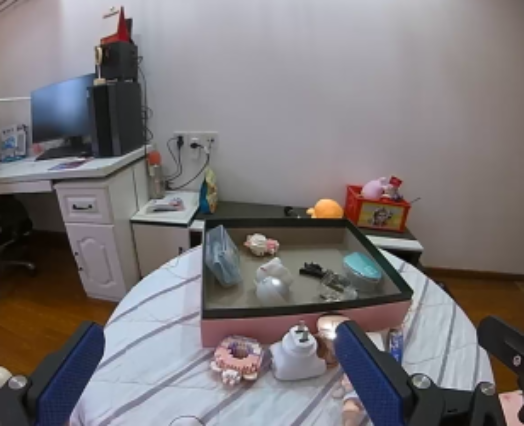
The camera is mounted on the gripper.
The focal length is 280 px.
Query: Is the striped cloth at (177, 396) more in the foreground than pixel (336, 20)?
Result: yes
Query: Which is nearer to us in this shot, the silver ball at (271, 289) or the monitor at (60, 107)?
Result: the silver ball
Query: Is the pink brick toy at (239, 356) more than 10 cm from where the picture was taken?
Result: yes
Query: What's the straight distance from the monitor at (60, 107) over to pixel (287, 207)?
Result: around 146 cm
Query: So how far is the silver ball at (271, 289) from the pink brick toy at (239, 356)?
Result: around 9 cm
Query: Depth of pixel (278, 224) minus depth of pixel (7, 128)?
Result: around -88 cm
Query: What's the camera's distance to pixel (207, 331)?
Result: around 29 cm
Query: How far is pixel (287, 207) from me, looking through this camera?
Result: around 150 cm
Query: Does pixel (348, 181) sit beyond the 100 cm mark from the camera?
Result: yes
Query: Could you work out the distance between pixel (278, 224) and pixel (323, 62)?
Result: around 119 cm
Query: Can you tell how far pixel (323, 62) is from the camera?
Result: around 130 cm
